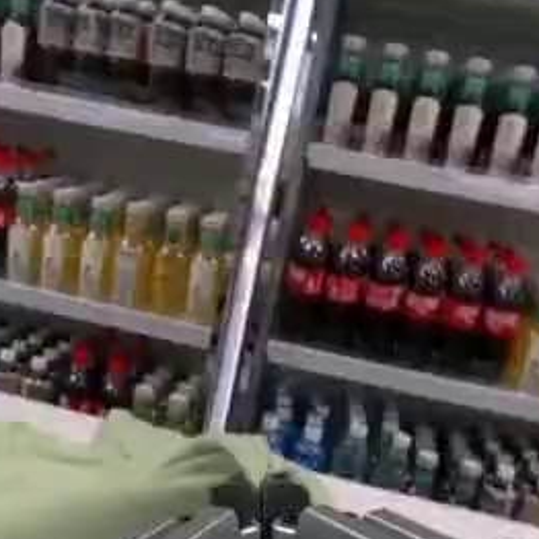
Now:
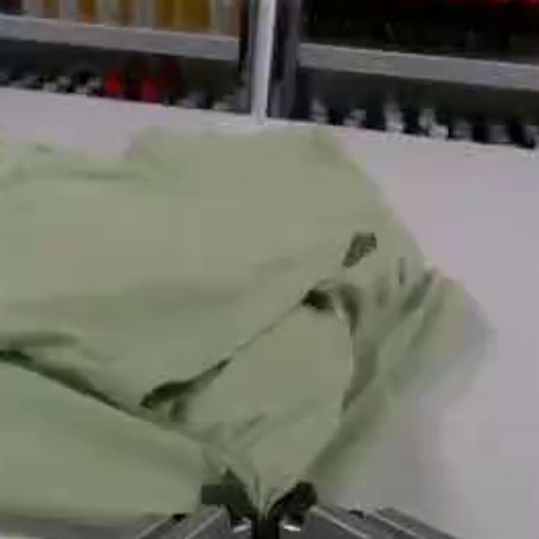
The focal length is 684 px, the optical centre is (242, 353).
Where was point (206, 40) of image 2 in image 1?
[180, 325]
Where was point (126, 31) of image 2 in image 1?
[104, 308]
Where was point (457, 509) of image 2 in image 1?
out of view
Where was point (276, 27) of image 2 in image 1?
[249, 321]
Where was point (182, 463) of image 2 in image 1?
out of view
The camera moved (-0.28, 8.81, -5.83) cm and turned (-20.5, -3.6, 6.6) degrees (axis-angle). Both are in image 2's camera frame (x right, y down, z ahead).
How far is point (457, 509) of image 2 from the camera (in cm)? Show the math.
Match in image 1: out of view, so can't triangulate
Estimated depth ≈ 25.0 cm
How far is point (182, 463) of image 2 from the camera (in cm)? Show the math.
Match in image 1: out of view, so can't triangulate
Estimated depth ≈ 23.8 cm
